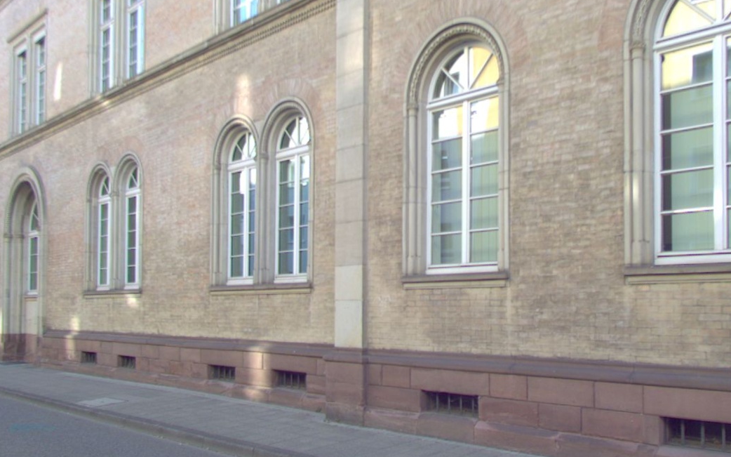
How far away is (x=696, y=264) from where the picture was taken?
5.82 meters

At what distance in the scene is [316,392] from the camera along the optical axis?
9.70 meters

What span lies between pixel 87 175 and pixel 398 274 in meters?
10.4

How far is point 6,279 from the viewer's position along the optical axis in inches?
782

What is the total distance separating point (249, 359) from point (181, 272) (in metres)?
2.77

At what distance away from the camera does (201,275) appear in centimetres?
1239

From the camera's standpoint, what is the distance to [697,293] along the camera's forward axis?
585 centimetres

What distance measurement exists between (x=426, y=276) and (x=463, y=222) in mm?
1002

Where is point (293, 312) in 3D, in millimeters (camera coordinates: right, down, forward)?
(-1061, 1219, 10392)

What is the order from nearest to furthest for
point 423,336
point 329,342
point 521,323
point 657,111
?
1. point 657,111
2. point 521,323
3. point 423,336
4. point 329,342

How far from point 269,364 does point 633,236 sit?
20.1 feet

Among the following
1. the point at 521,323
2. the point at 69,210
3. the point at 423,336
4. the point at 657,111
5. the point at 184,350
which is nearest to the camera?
the point at 657,111

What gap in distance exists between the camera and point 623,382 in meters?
6.19

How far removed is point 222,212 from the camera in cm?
1225

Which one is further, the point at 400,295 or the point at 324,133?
the point at 324,133

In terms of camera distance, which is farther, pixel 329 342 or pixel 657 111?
pixel 329 342

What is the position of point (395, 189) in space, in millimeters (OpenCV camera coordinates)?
(373, -455, 8624)

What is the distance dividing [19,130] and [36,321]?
5271 mm

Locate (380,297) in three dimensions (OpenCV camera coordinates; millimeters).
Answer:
(196, 839, 8648)

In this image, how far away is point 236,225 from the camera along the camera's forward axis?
12481 millimetres

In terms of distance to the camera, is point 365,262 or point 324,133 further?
point 324,133

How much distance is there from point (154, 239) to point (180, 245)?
103 centimetres

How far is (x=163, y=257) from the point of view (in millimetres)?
13446
